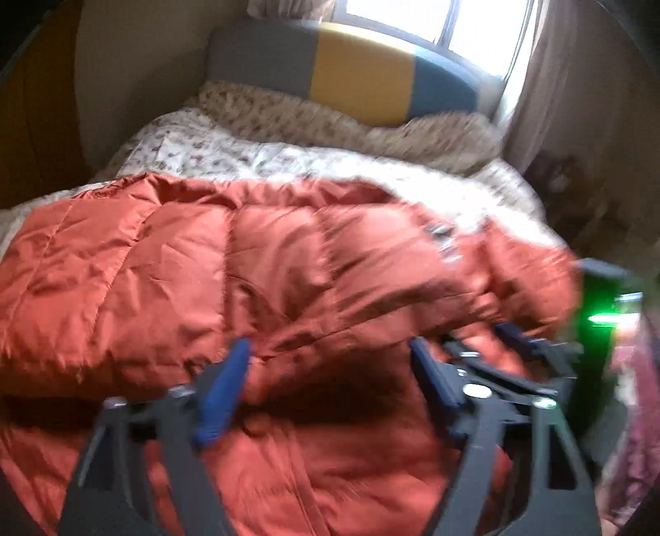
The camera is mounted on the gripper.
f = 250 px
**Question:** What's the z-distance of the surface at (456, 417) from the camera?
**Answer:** 64 mm

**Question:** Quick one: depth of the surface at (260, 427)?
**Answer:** 103 mm

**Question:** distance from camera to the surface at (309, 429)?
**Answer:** 107 mm

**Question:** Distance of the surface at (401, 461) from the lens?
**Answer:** 97 mm

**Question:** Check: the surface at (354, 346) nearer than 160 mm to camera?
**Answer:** yes

